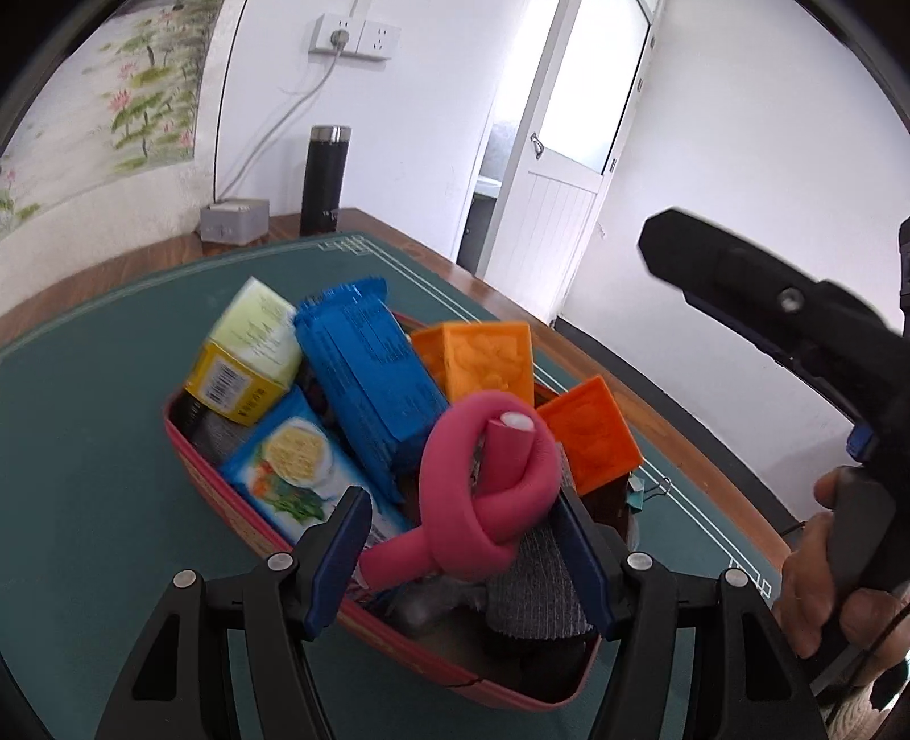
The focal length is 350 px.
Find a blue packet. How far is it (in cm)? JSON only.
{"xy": [370, 376], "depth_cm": 14.8}
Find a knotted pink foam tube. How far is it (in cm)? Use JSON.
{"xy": [484, 490], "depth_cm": 11.1}
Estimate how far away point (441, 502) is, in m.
0.094
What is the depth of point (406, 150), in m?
0.648
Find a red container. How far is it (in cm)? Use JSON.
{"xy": [197, 459], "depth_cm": 13.0}
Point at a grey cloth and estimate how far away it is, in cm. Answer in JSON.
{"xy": [535, 581], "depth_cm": 11.9}
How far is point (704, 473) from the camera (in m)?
0.309
